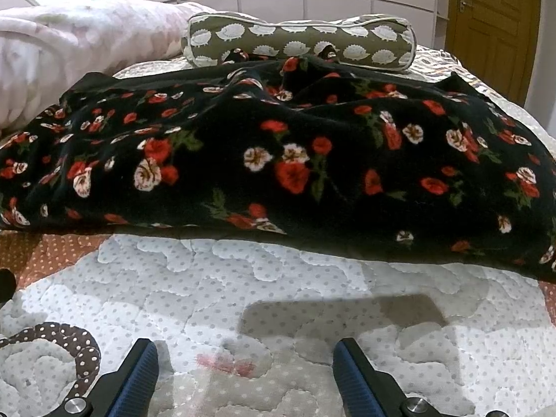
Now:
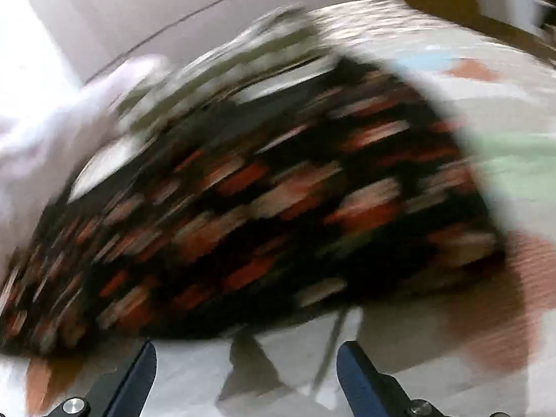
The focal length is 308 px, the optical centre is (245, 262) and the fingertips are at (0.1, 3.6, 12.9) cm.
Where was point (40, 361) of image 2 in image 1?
[9, 235]
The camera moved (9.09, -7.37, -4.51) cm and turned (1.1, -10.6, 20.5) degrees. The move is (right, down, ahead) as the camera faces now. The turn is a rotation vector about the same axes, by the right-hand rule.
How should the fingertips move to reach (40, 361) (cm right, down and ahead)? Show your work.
In image 1: (9, 235)
Lens distortion: too large to triangulate
Depth: about 26.0 cm
Right of the camera: about -21.8 cm
Down from the camera: about 10.6 cm
Offset = (right, down, depth) - fingertips = (-21.8, 10.6, 26.0) - (0.1, 3.6, 12.9) = (-21.9, 7.0, 13.1) cm
Between the fingers? no
